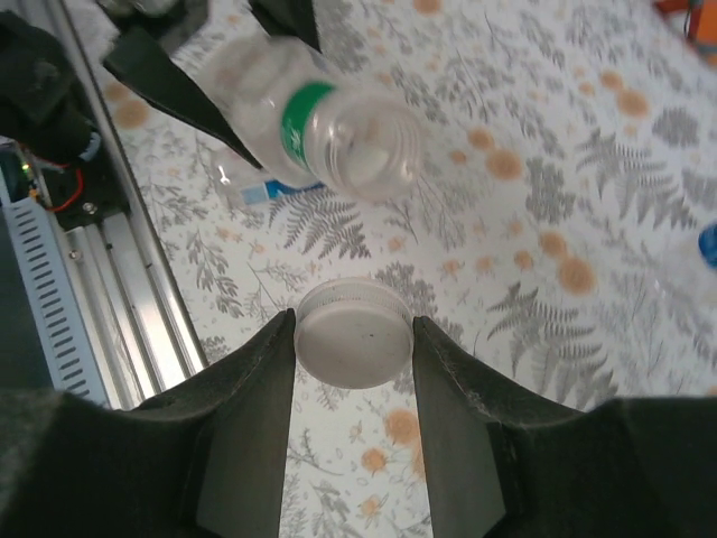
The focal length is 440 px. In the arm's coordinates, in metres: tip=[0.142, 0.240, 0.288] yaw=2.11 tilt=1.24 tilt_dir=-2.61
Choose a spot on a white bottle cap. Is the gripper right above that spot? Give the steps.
White bottle cap: at (352, 343)
Where the gripper would land: (355, 323)
Gap right in the picture ≈ -0.001 m
Gap up in the picture ≈ -0.008 m
Picture right, in the arm's axes = (cos(yaw), sin(yaw)) = (cos(2.11), sin(2.11)) = (-0.513, 0.858)
Picture up, in the arm's axes = (-sin(yaw), cos(yaw)) = (-0.858, -0.513)
Move = gap right * picture right + gap up * picture up = -0.001 * (-0.513, 0.858) + (-0.008) * (-0.858, -0.513) = (0.007, 0.003) m
Target = tip + move = (0.142, 0.240) + (0.007, 0.003) = (0.149, 0.243) m
Length of the move = sqrt(0.007^2 + 0.003^2) = 0.008 m
Lined up (within 0.02 m)? 0.008 < 0.02, so yes
